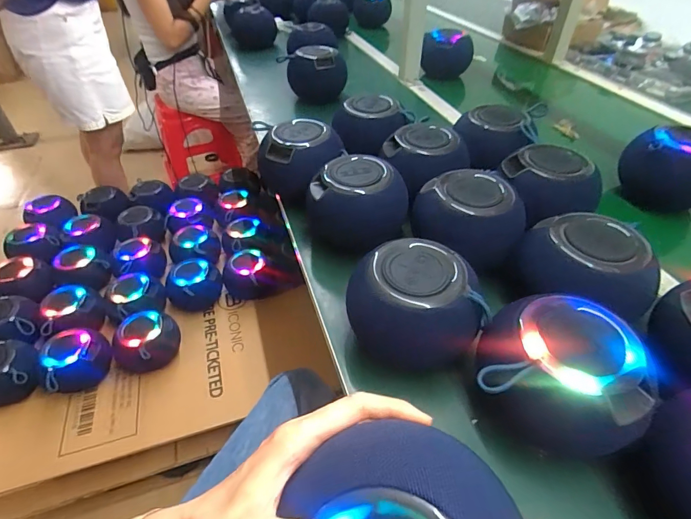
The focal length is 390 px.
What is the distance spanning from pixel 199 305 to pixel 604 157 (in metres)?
0.96

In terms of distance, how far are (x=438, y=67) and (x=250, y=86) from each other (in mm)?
493

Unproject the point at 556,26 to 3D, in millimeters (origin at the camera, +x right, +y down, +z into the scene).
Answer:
(575, -636, 1073)

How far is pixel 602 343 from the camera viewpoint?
31.8 centimetres

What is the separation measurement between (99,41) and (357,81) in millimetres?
809

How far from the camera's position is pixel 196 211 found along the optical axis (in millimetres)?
1131

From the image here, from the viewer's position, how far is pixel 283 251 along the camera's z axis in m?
1.01

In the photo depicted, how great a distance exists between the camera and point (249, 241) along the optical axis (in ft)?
3.42

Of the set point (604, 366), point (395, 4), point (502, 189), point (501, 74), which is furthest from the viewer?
point (395, 4)

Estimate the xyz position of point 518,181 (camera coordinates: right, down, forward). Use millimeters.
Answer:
(224, -102, 509)

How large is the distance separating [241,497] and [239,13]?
4.708 feet

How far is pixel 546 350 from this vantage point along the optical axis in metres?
0.31

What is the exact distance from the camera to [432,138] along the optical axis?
1.823ft

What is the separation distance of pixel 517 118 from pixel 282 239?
2.074ft

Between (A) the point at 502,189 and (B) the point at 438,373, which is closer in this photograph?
(B) the point at 438,373

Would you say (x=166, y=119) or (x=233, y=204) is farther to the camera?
(x=166, y=119)

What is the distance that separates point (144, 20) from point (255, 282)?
1121 millimetres

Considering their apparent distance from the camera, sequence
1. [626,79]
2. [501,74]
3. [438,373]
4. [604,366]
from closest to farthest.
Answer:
[604,366] < [438,373] < [626,79] < [501,74]

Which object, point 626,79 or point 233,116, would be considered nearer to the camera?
point 626,79

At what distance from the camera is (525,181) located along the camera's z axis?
1.658 feet

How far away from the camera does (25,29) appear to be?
1029 mm

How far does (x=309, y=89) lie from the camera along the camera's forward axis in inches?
36.41

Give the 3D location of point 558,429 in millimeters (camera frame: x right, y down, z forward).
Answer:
(179, 143, 335)
